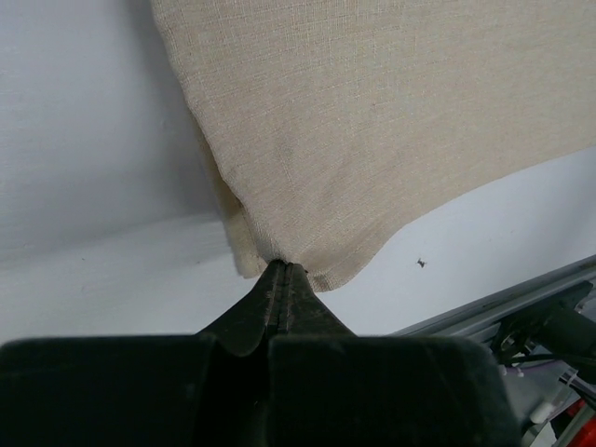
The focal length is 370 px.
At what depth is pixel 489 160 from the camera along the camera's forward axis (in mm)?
254

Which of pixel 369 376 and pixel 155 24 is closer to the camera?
pixel 369 376

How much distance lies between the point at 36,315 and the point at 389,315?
237mm

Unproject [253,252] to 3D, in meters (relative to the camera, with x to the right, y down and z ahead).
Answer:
(-0.025, 0.013, 0.197)

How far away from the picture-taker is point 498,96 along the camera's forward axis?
22.6 cm

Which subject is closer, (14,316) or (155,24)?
(155,24)

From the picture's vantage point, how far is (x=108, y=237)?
0.505 feet

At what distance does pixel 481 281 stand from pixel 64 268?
34.4 centimetres

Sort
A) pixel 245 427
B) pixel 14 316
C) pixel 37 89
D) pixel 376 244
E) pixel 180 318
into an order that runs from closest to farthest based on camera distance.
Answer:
1. pixel 245 427
2. pixel 37 89
3. pixel 14 316
4. pixel 180 318
5. pixel 376 244

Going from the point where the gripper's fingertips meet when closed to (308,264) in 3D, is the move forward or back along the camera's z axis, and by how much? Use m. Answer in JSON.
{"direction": "forward", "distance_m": 0.049}

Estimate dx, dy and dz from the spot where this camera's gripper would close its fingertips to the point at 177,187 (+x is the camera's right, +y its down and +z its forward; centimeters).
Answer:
(-4.8, -3.4, 0.9)

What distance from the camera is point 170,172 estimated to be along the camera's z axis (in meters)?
0.154

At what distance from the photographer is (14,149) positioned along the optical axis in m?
0.124

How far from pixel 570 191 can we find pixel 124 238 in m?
0.395

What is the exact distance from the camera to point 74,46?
11.8cm

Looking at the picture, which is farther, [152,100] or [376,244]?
[376,244]

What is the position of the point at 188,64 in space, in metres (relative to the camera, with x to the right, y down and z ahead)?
(-0.041, -0.060, 0.133)

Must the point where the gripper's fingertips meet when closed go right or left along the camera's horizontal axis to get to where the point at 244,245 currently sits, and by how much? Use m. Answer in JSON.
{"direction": "left", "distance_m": 0.024}

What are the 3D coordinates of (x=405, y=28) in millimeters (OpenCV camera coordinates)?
(50, -95, 172)

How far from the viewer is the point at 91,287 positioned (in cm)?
16.1

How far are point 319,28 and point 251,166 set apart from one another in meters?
0.065

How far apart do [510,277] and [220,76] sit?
0.366 meters

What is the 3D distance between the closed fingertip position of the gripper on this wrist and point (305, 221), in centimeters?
4.3

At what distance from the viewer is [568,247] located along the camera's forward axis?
1.390 feet

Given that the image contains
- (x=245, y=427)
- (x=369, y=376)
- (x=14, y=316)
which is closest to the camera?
(x=369, y=376)

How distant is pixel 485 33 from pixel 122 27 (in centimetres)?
18.3

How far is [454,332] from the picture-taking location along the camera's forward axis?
0.376 meters
